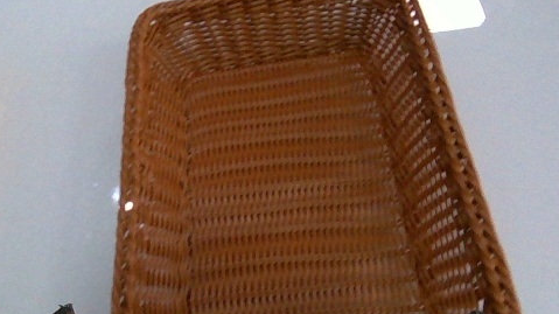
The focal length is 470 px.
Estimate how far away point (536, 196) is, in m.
0.371
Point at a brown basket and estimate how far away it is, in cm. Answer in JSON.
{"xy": [308, 253], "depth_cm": 35.7}
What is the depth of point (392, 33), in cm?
39.9
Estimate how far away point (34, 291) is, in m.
0.371
